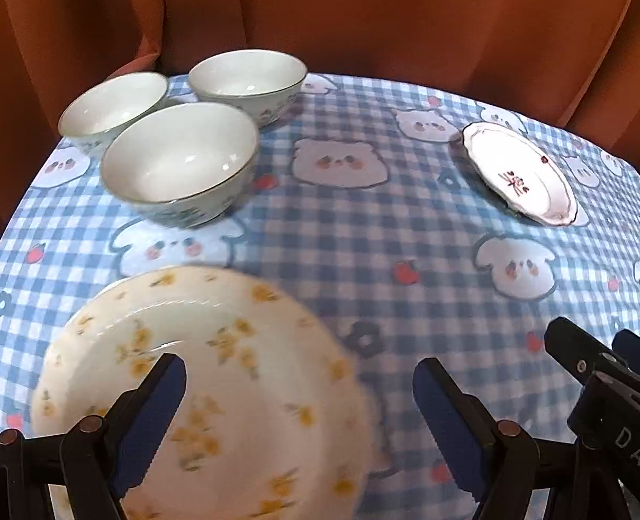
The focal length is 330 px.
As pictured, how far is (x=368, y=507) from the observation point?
16.8 cm

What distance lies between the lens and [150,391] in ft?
0.266

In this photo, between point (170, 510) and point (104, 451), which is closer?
point (104, 451)

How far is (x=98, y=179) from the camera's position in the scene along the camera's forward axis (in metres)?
0.287

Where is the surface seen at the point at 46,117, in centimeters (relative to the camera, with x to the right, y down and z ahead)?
(-43.7, -24.0, 35.0)

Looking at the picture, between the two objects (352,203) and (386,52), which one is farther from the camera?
(386,52)

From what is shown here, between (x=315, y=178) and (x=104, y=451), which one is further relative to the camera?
(x=315, y=178)

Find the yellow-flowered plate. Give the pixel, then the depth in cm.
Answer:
(209, 408), 18.3 cm

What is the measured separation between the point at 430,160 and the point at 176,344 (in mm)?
326

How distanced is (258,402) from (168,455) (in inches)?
2.81

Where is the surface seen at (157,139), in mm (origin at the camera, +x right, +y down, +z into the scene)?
(-140, -107, 246)

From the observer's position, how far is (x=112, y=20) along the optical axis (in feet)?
1.107

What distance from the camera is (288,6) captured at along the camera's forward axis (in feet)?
1.111

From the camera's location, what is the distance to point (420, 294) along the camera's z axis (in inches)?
10.20

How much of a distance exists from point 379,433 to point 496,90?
55.3cm

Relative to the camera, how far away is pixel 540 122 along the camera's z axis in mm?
481

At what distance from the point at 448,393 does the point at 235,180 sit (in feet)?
0.593

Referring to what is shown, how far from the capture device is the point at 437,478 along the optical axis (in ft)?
0.595
